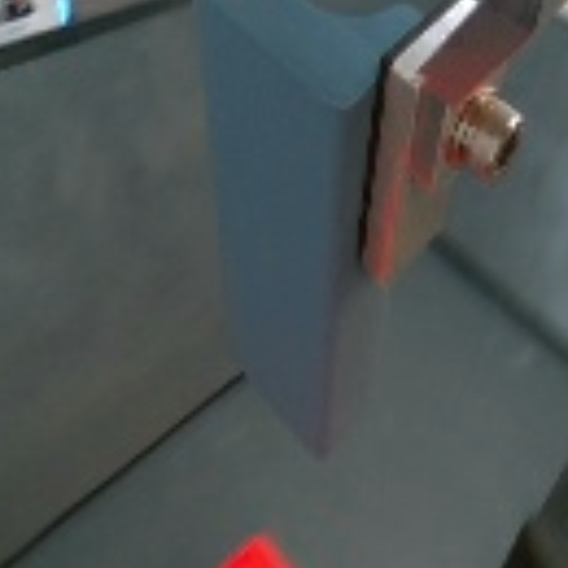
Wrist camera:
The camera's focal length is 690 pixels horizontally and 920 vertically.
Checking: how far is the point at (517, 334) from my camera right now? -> 60.9 centimeters
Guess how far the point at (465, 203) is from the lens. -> 65.6 centimeters
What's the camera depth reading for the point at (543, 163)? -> 63.4 centimeters
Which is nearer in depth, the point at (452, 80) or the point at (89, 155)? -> the point at (452, 80)
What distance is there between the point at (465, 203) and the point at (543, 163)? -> 7.5 centimeters
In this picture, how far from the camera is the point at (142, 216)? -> 47.5 centimeters
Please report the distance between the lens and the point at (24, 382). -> 41.6 centimeters
